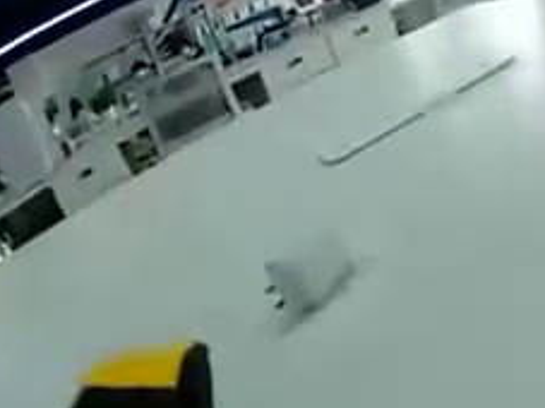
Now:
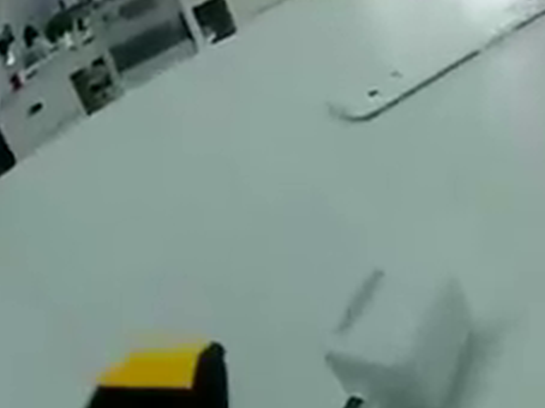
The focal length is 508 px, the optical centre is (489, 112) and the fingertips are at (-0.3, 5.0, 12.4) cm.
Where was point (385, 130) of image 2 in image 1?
[356, 171]
